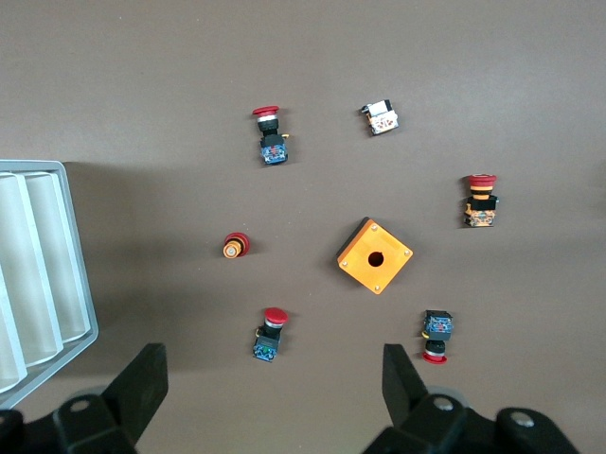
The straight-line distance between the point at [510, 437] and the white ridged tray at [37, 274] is 21.9 in.
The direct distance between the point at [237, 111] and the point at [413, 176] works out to 10.8 in.
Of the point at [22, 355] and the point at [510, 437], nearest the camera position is the point at [510, 437].
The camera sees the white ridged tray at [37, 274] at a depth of 18.7 in.
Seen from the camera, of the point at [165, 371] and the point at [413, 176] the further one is the point at [413, 176].
